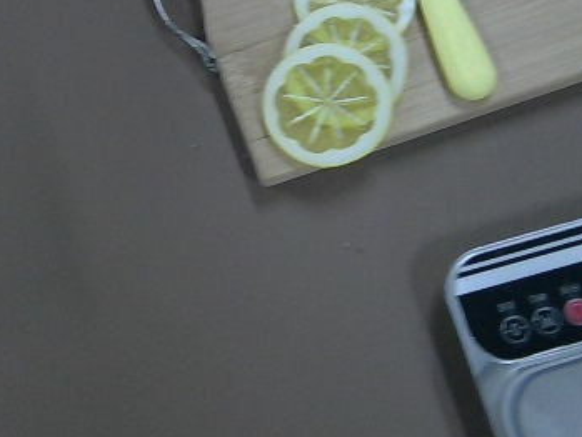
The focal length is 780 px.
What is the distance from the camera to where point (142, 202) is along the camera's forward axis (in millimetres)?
376

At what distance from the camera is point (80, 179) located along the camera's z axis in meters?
0.377

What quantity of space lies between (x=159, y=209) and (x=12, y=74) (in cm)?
10.4

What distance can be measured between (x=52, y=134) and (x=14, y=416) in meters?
0.138

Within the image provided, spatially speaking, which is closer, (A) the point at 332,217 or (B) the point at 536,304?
(B) the point at 536,304

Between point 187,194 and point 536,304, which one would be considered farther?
point 187,194

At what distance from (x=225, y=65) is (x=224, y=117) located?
0.088 feet

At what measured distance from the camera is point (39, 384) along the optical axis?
0.361 meters

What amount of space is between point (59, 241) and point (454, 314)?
0.619 feet

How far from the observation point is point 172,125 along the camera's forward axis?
0.382 metres

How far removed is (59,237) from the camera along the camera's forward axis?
0.372 m

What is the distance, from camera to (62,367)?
1.190ft

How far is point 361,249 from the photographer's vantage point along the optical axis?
14.73 inches

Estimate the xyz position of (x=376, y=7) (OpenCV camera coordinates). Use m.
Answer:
(0.040, -0.100, 0.371)

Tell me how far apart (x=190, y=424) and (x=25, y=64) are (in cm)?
19.7

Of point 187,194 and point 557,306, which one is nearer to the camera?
point 557,306

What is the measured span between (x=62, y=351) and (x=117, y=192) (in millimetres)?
80

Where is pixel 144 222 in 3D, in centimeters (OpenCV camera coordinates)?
(-7.2, 0.2, 37.4)

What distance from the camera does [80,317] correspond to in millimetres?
366

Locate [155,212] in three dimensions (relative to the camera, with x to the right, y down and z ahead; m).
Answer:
(-0.066, -0.003, 0.375)

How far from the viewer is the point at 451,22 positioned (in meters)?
0.367
